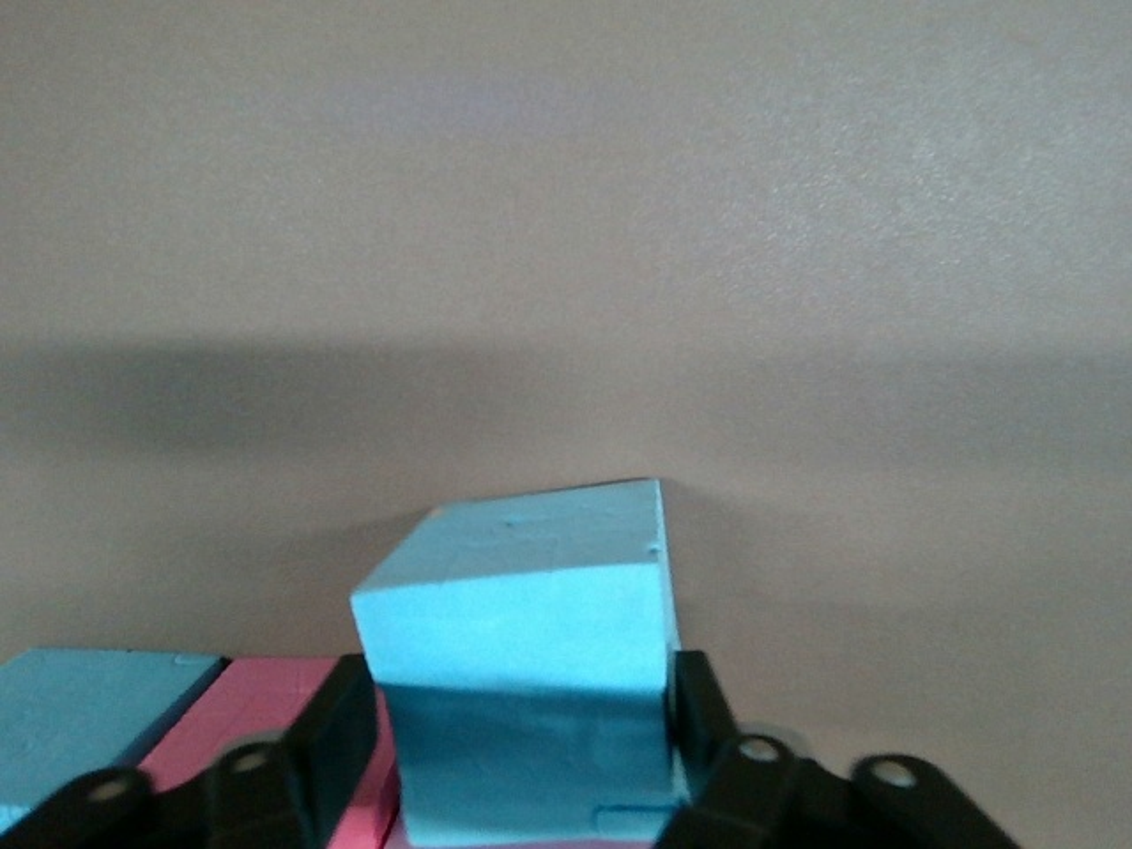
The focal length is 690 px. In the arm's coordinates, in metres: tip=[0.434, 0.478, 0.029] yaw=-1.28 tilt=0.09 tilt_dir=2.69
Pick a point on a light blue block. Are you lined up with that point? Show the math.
Light blue block: at (517, 623)
Going straight down, the gripper lands at: (524, 676)
Gap right in the image ≈ 0.003 m
Gap up in the image ≈ 0.027 m
Image right, in the arm's axes = (cos(yaw), sin(yaw)) = (cos(-1.28), sin(-1.28)) = (0.287, -0.958)
Image up, in the arm's axes = (-sin(yaw), cos(yaw)) = (0.958, 0.287)
Move = gap right × image right + gap up × image up = 0.003 × (0.287, -0.958) + 0.027 × (0.958, 0.287) = (0.027, 0.005) m
Goal = tip + move = (0.434, 0.478) + (0.027, 0.005) = (0.461, 0.483) m
Distance to move = √(0.027² + 0.005²) = 0.027 m
Lined up (within 0.02 m)? 0.027 ≥ 0.02, so no
